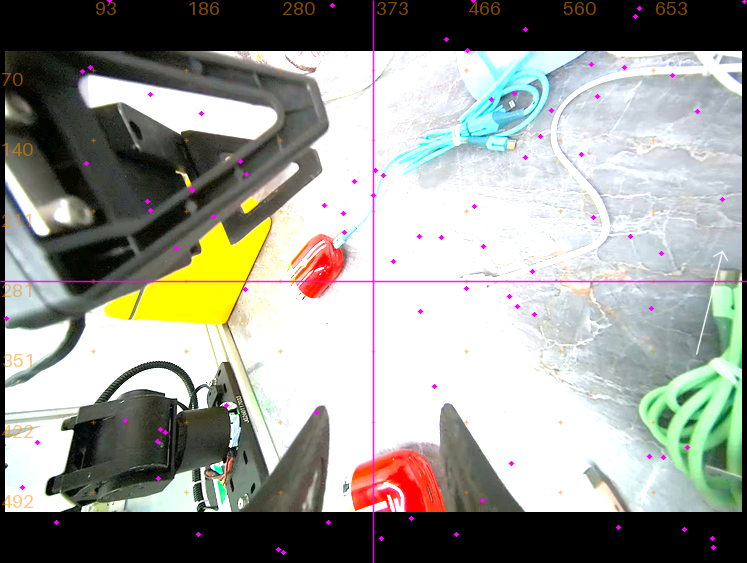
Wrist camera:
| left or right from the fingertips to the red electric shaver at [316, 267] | left |
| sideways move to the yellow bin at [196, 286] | left 29 cm |
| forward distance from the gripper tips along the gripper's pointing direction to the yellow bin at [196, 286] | 29 cm |
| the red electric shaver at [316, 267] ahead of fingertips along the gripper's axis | 19 cm |
